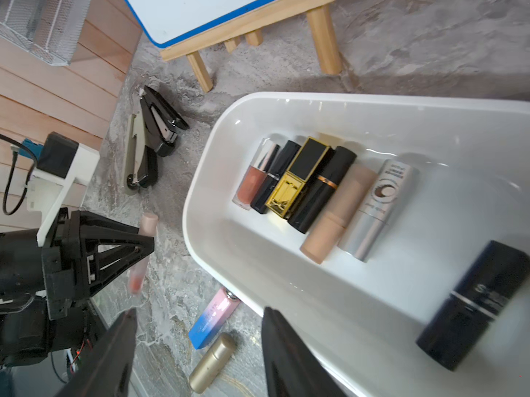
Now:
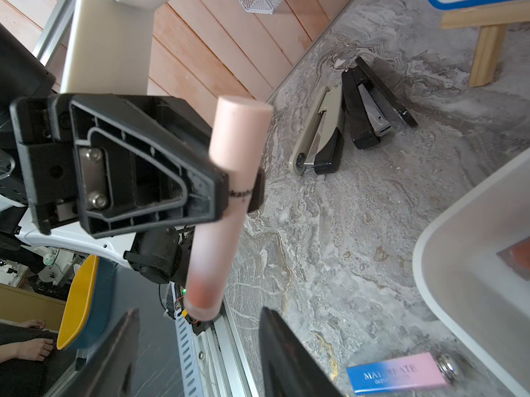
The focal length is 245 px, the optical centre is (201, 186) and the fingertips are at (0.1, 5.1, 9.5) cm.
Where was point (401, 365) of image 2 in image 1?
[210, 308]
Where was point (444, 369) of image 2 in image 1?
[229, 294]
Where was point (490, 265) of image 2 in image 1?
[233, 208]
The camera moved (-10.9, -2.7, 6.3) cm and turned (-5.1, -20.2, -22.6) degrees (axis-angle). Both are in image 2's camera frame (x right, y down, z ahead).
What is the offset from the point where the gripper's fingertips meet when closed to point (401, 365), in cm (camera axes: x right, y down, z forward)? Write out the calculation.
Same point in image 1: (210, 308)
Lens distortion: small
Without the rotation = (210, 308) rotated by (5.1, 20.2, 22.6) degrees = (251, 298)
Parallax in x = 251 - 401 = -150 px
Pixels from centre = 251 - 201 = 50 px
Depth = (focal length · move right - pixels from centre · move ahead) / parallax = (245 · (-10.9) - 50 · 6.3) / (-150) = (-2670.5 - 315) / (-150) = -2985.5 / (-150) = 19.9 cm
Right of the camera ≈ 16.3 cm
Down from the camera ≈ 13.7 cm
From the fingertips = (right, down, depth) - fingertips = (16.3, 13.7, 19.9) - (0.1, 5.1, 9.5) = (16.2, 8.6, 10.4) cm
Between the fingers? no
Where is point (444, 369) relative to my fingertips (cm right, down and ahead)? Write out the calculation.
Same point in image 1: (229, 294)
Lens distortion: small
Without the rotation = (229, 294) rotated by (5.1, 20.2, 22.6) degrees = (275, 296)
Parallax in x = 275 - 444 = -169 px
Pixels from centre = 275 - 201 = 74 px
Depth = (focal length · move right - pixels from centre · move ahead) / parallax = (245 · (-10.9) - 74 · 6.3) / (-169) = (-2670.5 - 466.2) / (-169) = -3136.7 / (-169) = 18.6 cm
Right of the camera ≈ 18.5 cm
Down from the camera ≈ 13.1 cm
From the fingertips = (right, down, depth) - fingertips = (18.5, 13.1, 18.6) - (0.1, 5.1, 9.5) = (18.4, 8.0, 9.1) cm
Between the fingers? no
